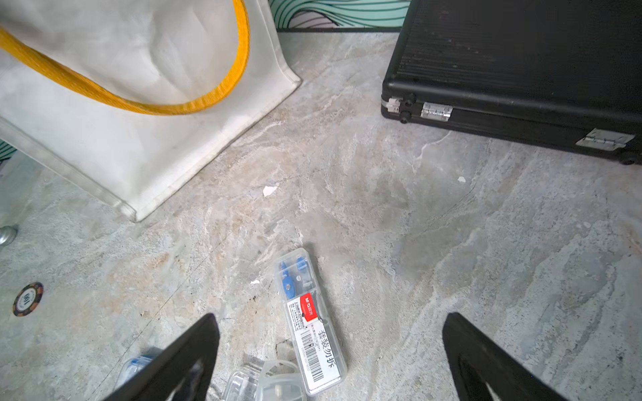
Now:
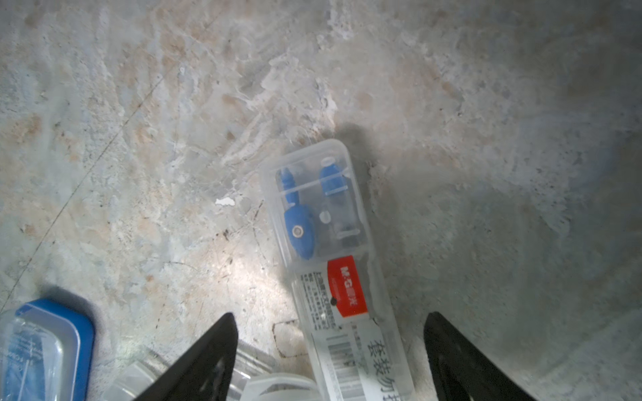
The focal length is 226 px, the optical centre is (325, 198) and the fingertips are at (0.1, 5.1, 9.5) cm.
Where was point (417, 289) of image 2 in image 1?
[342, 310]
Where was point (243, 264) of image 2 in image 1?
[262, 313]
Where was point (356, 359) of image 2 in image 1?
[314, 342]
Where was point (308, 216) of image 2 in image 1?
[292, 279]
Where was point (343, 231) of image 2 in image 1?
[305, 283]
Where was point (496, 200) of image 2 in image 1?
[366, 265]
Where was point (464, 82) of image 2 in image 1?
[348, 223]
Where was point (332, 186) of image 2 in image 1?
[300, 265]
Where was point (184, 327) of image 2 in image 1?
[226, 358]
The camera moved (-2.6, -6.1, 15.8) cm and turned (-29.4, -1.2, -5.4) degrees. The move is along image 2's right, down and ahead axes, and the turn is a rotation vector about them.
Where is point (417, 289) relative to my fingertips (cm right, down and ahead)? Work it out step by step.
Match in image 1: (342, 310)
Lens distortion: small
With the camera's turn undone = (342, 310) rotated by (29.4, 1.2, 5.4) degrees = (341, 187)
Parallax in y = 187 - 289 = -102 px
Pixels from centre = 187 - 198 = -11 px
Depth = (focal length · move down - pixels from centre · move ahead) / parallax = (226 · (-6.1) - (-11) · 15.8) / (-102) = (-1378.6 - (-173.8)) / (-102) = -1204.8 / (-102) = 11.8 cm
Right of the camera ≈ 4.8 cm
Down from the camera ≈ 4.5 cm
From the fingertips = (right, down, depth) - fingertips = (4.8, 4.5, 11.8) - (0.1, 5.1, 9.5) = (4.7, -0.6, 2.3) cm
If I closed now, would that point be between the fingertips? no
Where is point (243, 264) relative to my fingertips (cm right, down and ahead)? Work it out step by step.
Match in image 1: (262, 313)
Lens distortion: small, but non-square pixels can throw off triangulation
Estimated depth ≈ 12.5 cm
Right of the camera ≈ -4.6 cm
Down from the camera ≈ 3.4 cm
From the fingertips = (right, down, depth) - fingertips = (-4.6, 3.4, 12.5) - (0.1, 5.1, 9.5) = (-4.7, -1.7, 3.0) cm
If I closed now, would that point be between the fingertips? no
